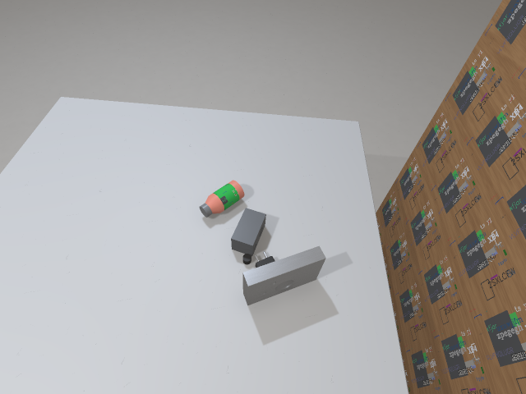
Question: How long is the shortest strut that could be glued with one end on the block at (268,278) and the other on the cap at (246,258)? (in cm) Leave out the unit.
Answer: 5.3

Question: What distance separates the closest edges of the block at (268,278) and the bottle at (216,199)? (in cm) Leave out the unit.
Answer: 18.3

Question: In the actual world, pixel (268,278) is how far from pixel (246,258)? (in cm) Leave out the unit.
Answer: 11.9

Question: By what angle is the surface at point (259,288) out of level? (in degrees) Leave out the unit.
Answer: 89

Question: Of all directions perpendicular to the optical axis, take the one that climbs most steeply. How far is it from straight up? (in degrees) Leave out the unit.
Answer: 53

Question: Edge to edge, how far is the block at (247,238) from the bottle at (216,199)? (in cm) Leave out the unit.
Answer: 4.1

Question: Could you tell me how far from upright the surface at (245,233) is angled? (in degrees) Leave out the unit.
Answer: 90

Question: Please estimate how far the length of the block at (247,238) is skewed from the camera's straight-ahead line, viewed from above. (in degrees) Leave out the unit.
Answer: 16

